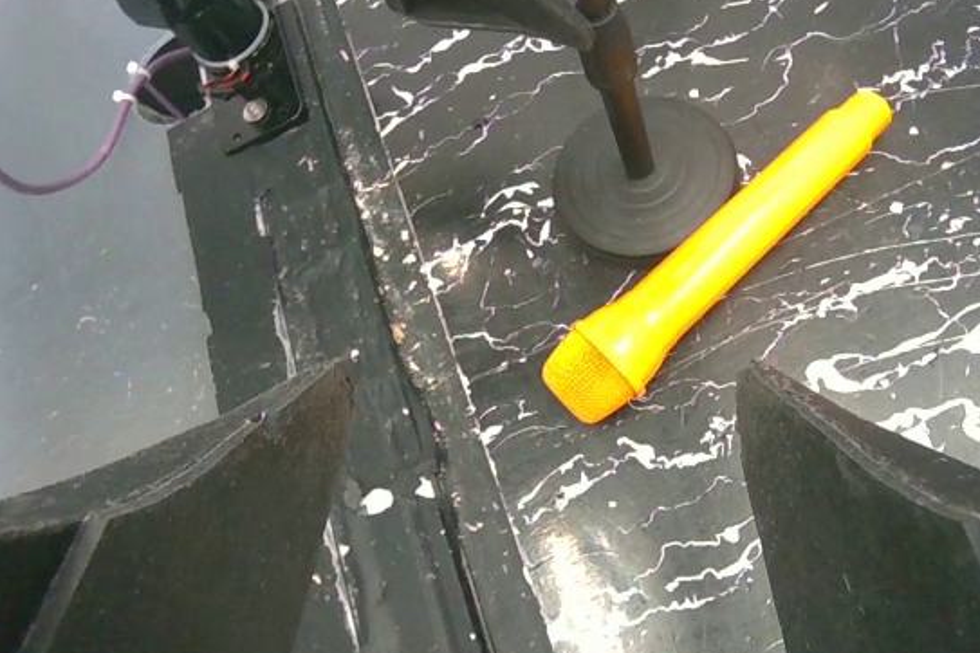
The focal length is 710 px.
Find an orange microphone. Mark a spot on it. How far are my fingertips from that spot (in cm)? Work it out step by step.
Where the fingertips would meet: at (540, 377), depth ≈ 14.9 cm
Orange microphone: at (601, 367), depth ≈ 34.1 cm
Forward = object depth − fingertip depth = 34.1 − 14.9 = 19.2 cm
Right of the fingertips ≈ 2.7 cm
Down from the fingertips ≈ 2.1 cm
Distance = √(forward² + right² + down²) = √(19.2² + 2.7² + 2.1²) = 19.5 cm
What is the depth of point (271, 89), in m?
0.526
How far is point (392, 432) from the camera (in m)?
0.410
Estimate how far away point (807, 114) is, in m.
0.412
